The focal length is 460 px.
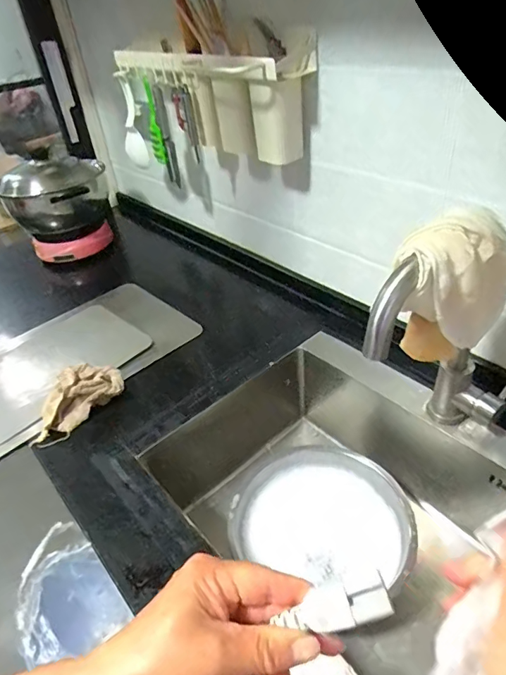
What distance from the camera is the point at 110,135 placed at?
1.321m

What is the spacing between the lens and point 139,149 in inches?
39.49

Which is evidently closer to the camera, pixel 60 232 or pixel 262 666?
pixel 262 666

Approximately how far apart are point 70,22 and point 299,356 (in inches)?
38.83

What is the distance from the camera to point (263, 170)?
876mm

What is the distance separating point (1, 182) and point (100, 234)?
0.247 metres

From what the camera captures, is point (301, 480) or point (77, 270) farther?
point (77, 270)

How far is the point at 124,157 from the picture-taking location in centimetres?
137.8

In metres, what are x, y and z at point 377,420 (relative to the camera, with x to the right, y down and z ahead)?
(0.238, 0.160, 0.874)

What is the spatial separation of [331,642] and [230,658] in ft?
0.203

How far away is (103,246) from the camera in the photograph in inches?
45.37

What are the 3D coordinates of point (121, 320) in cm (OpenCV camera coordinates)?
(-26.8, -3.5, 92.9)

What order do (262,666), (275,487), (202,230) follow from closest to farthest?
(262,666), (275,487), (202,230)

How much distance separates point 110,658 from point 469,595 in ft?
0.627

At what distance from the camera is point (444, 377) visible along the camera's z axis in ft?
2.077

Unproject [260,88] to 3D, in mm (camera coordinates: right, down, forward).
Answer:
(11, -381, 697)

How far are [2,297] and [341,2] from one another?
990 millimetres

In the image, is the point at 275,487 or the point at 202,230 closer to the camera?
the point at 275,487

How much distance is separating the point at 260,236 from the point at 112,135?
62.6cm

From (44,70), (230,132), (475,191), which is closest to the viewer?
(475,191)

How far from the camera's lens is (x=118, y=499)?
0.628 meters

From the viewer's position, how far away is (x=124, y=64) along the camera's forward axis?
35.11 inches

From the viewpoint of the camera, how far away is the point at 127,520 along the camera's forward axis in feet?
2.039
